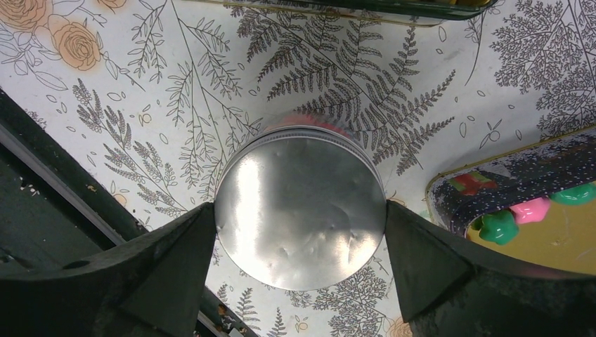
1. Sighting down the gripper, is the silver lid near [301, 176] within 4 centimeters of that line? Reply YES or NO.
YES.
